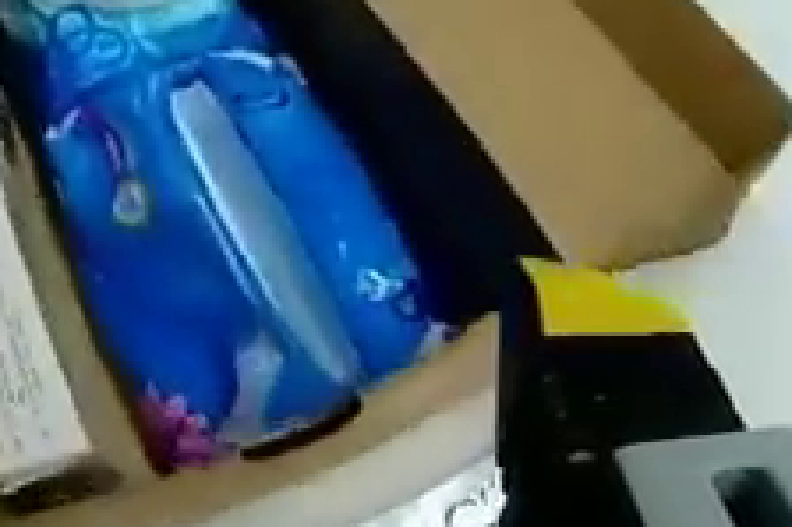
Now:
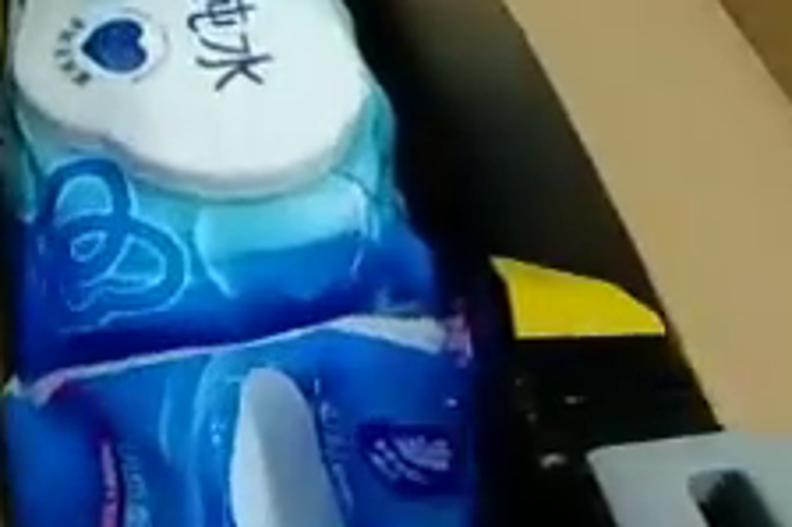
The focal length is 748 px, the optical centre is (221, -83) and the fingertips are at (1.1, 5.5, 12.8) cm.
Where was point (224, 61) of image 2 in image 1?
out of view
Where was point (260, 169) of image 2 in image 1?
out of view
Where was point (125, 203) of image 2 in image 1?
[92, 20]
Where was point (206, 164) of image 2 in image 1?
out of view
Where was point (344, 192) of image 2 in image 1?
out of view
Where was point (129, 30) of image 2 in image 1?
out of view
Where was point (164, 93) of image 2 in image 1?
out of view
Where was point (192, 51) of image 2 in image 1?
out of view
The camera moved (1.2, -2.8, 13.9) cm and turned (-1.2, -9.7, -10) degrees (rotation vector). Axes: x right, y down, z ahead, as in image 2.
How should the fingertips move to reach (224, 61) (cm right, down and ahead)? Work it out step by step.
In image 1: out of view, so can't triangulate
Depth ≈ 15.4 cm
Right of the camera = (x − centre x) × depth ÷ focal length = (224 − 221) × 15.4 ÷ 748 = 0.1 cm
Down from the camera = (y − centre y) × depth ÷ focal length = (61 − (-83)) × 15.4 ÷ 748 = 3.0 cm
From the fingertips = (right, down, depth) − fingertips = (0.1, 3.0, 15.4) − (1.1, 5.5, 12.8) = (-1.0, -2.5, 2.6) cm
Would the fingertips close on that exact spot? no
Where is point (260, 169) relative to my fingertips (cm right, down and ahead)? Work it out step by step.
In image 1: out of view, so can't triangulate
Depth ≈ 13.5 cm
Right of the camera ≈ 0.7 cm
Down from the camera ≈ 4.8 cm
From the fingertips = (right, down, depth) − fingertips = (0.7, 4.8, 13.5) − (1.1, 5.5, 12.8) = (-0.4, -0.7, 0.7) cm
Would the fingertips close on that exact spot? maybe
